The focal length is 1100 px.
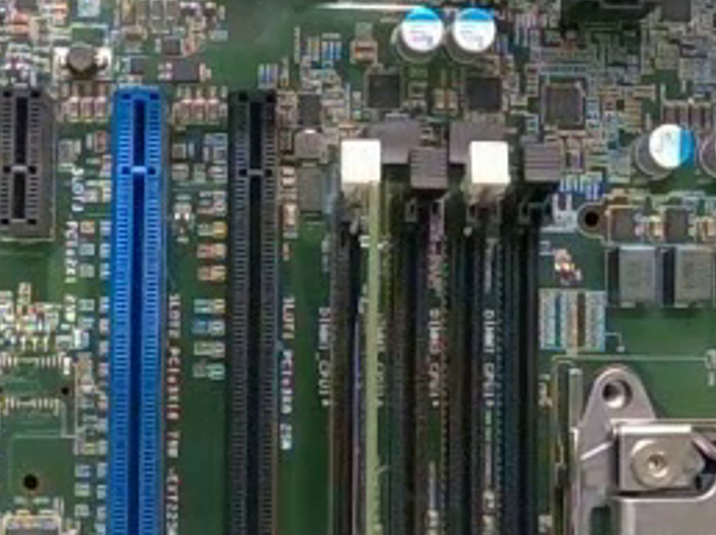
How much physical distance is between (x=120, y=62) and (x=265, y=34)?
27mm

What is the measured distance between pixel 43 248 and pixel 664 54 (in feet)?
0.40

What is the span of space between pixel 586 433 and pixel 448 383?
2.7 cm

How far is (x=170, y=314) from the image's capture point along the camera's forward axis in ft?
0.66

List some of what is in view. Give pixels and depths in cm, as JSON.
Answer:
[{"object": "latch", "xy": [364, 156], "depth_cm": 18.7}, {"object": "motherboard", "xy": [54, 406], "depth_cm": 19.6}]

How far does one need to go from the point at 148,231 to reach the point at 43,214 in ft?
0.06

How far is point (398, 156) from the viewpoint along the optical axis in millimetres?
200

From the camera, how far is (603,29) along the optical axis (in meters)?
0.21

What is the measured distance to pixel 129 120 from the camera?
0.642ft

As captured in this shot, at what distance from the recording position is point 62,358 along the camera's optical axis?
197 mm

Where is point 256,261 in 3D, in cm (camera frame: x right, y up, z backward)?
(-1.9, 0.1, -20.0)

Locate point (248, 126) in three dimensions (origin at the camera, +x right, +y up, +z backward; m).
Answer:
(-0.020, 0.026, -0.201)

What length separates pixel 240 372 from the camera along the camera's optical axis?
0.20 m

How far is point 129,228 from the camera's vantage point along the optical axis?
0.20 meters

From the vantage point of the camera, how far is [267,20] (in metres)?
0.21
